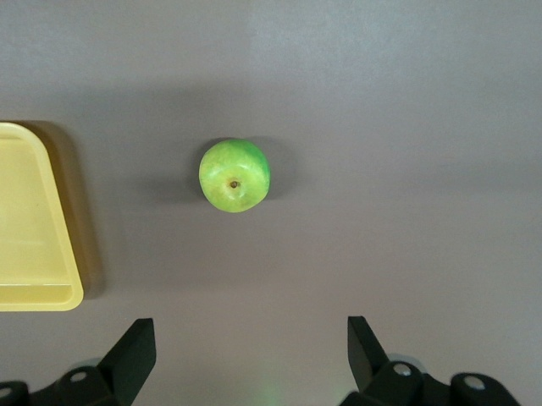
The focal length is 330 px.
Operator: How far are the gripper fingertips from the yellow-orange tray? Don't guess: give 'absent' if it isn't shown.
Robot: 44.9 centimetres
